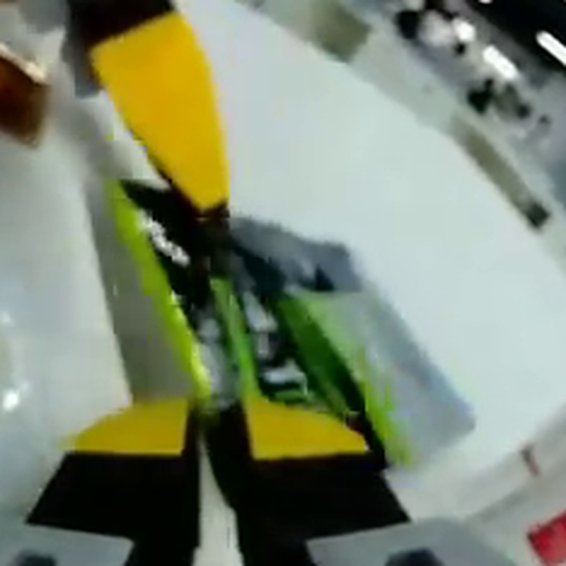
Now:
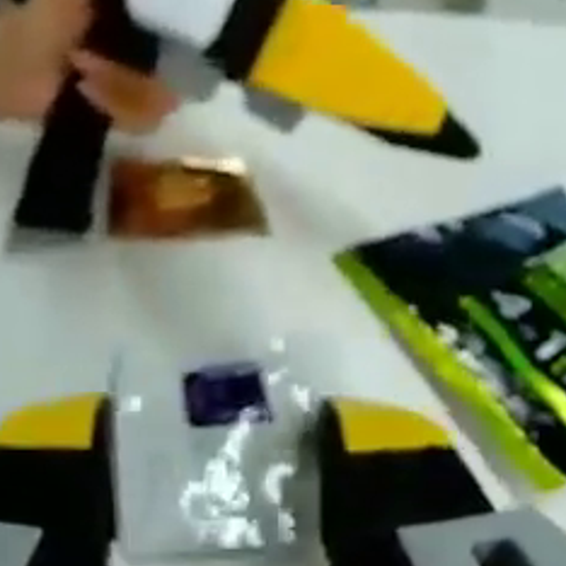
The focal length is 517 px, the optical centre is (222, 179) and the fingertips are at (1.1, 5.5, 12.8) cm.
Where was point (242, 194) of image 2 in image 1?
[28, 101]
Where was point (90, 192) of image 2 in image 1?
out of view
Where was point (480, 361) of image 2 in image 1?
[209, 346]
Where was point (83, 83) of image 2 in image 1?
out of view
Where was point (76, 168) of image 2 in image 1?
out of view
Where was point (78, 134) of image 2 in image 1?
out of view
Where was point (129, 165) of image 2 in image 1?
out of view
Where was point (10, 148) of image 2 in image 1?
out of view
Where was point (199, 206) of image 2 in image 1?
out of view
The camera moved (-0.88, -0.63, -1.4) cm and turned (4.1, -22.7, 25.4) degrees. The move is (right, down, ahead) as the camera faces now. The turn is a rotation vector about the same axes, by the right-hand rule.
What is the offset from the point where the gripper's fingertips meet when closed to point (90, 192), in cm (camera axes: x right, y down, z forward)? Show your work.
Same point in image 1: out of view, so can't triangulate
Depth by eye ≈ 19.2 cm
Right of the camera = (x - centre x) · depth / focal length = (90 - 222) · 19.2 / 517 = -4.9 cm
Down from the camera = (y - centre y) · depth / focal length = (192 - 179) · 19.2 / 517 = 0.5 cm
From the fingertips = (right, down, depth) - fingertips = (-4.9, 0.5, 19.2) - (1.1, 5.5, 12.8) = (-6.0, -5.0, 6.4) cm
If I closed now, would that point be between the fingertips? no
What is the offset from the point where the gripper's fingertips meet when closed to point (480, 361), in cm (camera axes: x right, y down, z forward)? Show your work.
Same point in image 1: (209, 346)
Lens distortion: too large to triangulate
Depth by eye ≈ 13.5 cm
Right of the camera ≈ 7.8 cm
Down from the camera ≈ 5.5 cm
From the fingertips = (right, down, depth) - fingertips = (7.8, 5.5, 13.5) - (1.1, 5.5, 12.8) = (6.7, 0.0, 0.7) cm
If I closed now, would that point be between the fingertips? no
